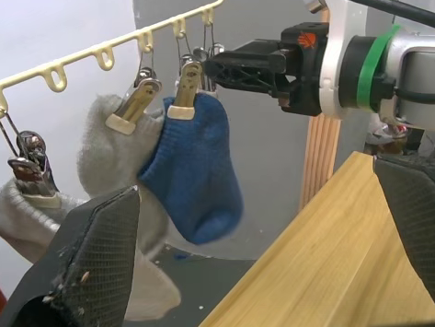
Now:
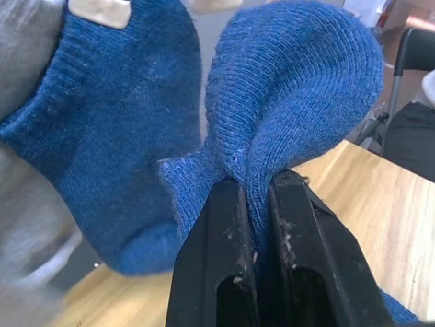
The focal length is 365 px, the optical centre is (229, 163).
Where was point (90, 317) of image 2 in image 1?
out of view
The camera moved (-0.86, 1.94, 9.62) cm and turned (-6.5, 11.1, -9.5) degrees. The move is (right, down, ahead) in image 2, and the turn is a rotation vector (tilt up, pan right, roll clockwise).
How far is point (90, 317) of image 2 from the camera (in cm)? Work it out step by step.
Same point in image 1: out of view, so can't triangulate
Estimated depth ≈ 24.0 cm
